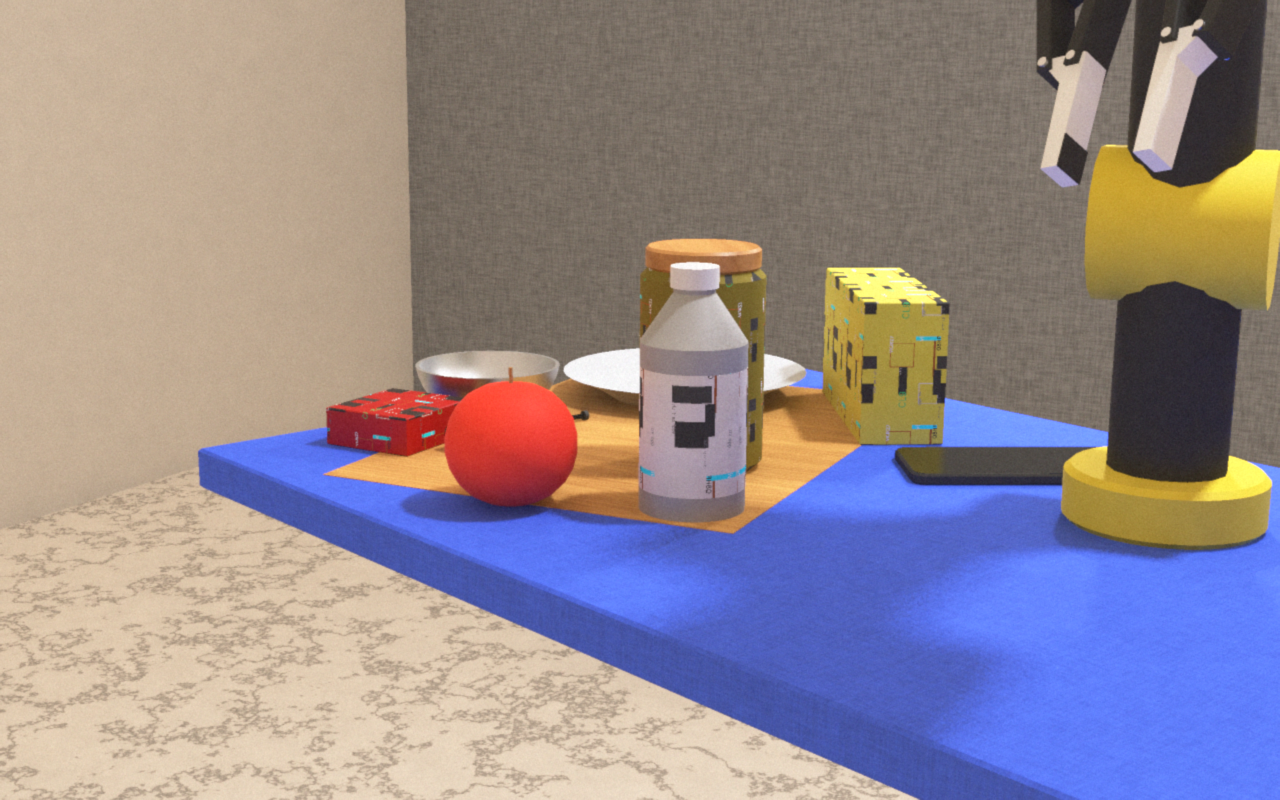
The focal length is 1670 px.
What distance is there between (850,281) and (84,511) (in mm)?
3444

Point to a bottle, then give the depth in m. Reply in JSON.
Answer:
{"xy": [693, 404], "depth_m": 1.011}

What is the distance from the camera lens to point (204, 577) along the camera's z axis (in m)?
3.814

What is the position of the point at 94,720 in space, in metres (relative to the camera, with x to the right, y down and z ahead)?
(-0.987, 0.580, 3.023)

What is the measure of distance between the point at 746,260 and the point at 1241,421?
3.644 metres

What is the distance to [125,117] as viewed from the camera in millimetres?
4386

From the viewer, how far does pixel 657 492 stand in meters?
1.031

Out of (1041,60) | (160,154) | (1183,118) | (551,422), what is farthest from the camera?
(160,154)

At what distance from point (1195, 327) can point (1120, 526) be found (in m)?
0.125

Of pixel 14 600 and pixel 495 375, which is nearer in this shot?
pixel 495 375

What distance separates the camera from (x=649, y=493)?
1037 mm

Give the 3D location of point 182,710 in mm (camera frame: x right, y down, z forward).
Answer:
(-841, 571, 3071)

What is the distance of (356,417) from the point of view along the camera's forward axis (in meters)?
1.193

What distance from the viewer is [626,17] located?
16.530 ft

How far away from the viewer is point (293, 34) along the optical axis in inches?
194.39

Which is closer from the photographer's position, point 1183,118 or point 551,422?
point 1183,118

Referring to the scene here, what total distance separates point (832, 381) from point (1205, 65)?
0.666 metres

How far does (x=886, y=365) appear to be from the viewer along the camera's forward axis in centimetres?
121.0
